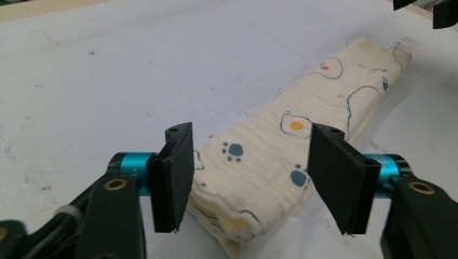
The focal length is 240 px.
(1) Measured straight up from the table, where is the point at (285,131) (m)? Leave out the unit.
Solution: 0.025
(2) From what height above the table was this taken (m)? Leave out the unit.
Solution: 0.155
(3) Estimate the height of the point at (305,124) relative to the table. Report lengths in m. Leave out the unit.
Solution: 0.026
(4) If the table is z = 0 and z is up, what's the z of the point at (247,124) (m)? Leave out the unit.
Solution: 0.021
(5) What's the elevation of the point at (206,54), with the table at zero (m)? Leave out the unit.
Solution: 0.000
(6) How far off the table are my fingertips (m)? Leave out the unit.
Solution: 0.064
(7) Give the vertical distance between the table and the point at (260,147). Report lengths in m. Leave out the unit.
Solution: 0.024
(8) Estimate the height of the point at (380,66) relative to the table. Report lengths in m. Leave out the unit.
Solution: 0.026
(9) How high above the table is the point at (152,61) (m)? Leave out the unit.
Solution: 0.000
